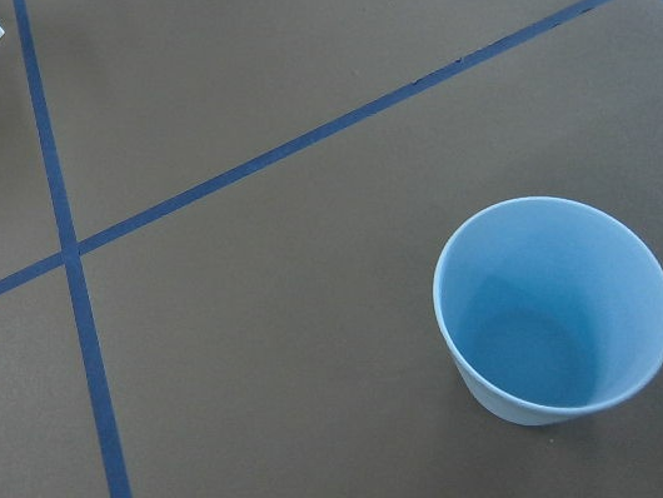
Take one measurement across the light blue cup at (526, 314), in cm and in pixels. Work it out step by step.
Physical span ≈ 8.8 cm
Endpoints: (447, 341), (661, 270)
Apparent span = √((661 - 447)² + (341 - 270)²) = 225 px
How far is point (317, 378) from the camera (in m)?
0.28
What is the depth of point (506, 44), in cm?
36.7
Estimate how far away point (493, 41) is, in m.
0.37
